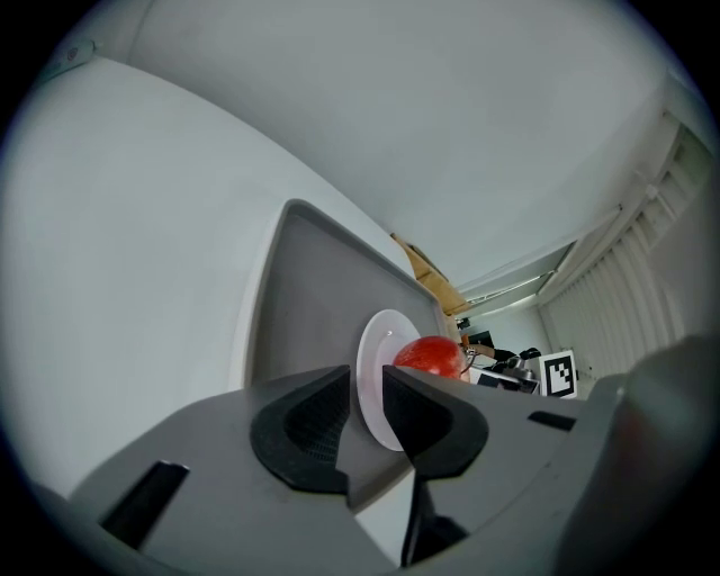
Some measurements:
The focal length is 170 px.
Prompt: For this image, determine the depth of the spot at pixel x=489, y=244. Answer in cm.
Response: ~80.6 centimetres.

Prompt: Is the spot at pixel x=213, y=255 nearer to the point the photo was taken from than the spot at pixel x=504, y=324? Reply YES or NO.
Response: YES.

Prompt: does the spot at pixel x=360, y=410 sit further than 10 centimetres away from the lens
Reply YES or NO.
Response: YES.

